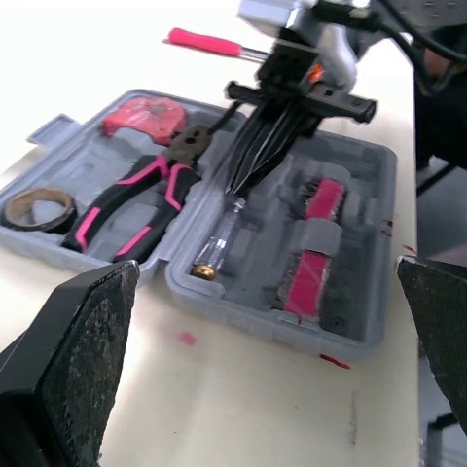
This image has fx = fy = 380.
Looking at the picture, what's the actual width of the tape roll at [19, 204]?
about 4.2 centimeters
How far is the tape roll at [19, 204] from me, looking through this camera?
about 23.6 centimeters
